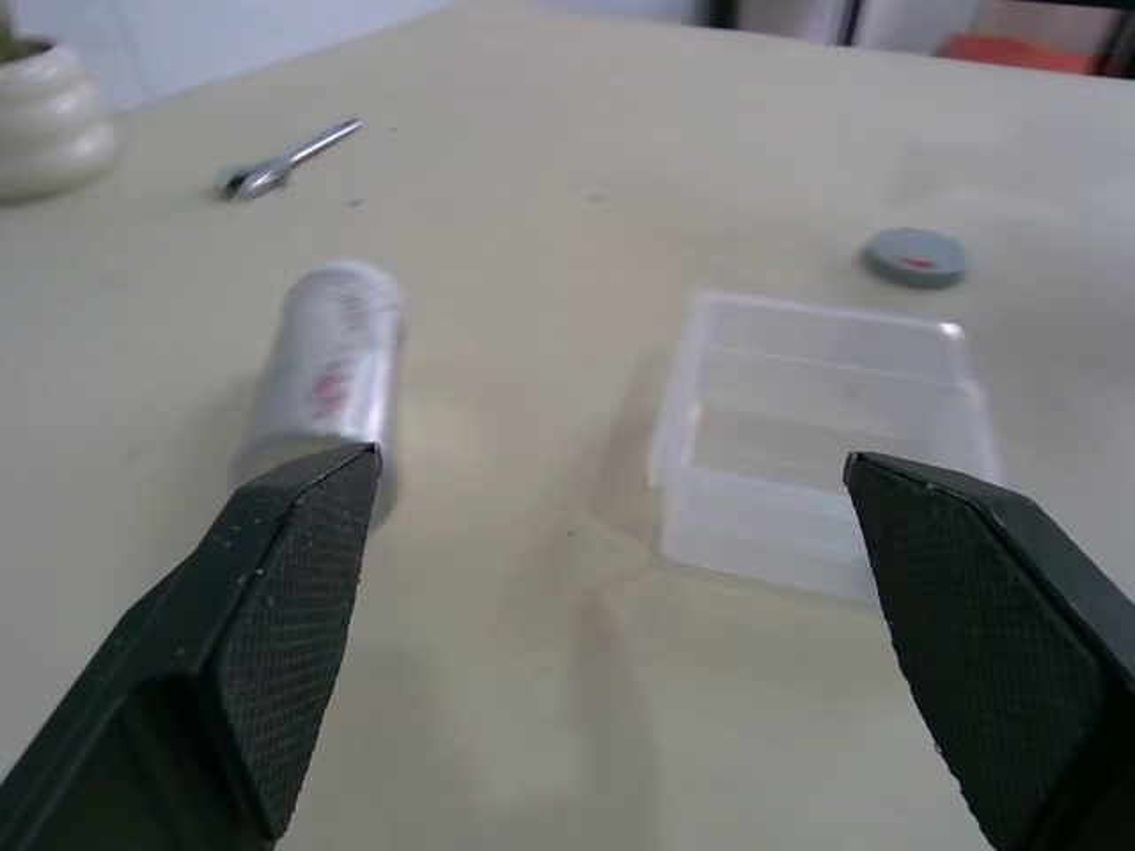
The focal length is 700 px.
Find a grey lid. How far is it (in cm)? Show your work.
Position in the image: (915, 257)
Edges: (866, 258), (965, 258)
Size in pixels = 965 − 866 = 99 px
Real size ≈ 5.1 cm
Depth = focal length × real size / size in pixels = 700 × 5.1 / 99 = 36.1 cm
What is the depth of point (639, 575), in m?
0.22
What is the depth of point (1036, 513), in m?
0.07
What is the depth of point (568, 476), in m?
0.26
